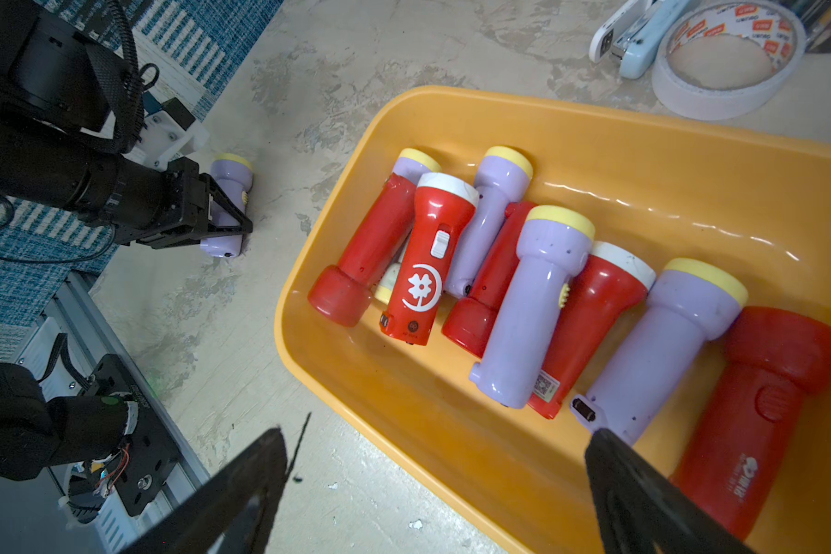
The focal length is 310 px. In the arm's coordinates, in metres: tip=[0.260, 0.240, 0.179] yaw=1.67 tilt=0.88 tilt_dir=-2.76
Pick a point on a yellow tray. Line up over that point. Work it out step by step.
Yellow tray: at (623, 129)
Spot straight below the gripper: (507, 422)
Offset right in the picture ≈ 0.100 m
Offset up in the picture ≈ 0.175 m
Picture right, in the arm's axes = (cos(yaw), sin(yaw)) = (cos(1.67), sin(1.67)) = (-0.099, 0.995)
Picture up, in the arm's axes = (-sin(yaw), cos(yaw)) = (-0.995, -0.099)
Move = offset right * picture right + offset up * picture up = 0.100 * (-0.099, 0.995) + 0.175 * (-0.995, -0.099) = (-0.184, 0.082) m
Goal = tip + move = (0.260, 0.240) + (-0.184, 0.082) = (0.076, 0.322) m
Distance to move = sqrt((-0.184)^2 + 0.082^2) = 0.201 m
Lined up before moving (within 0.02 m)? 0.201 >= 0.02, so no
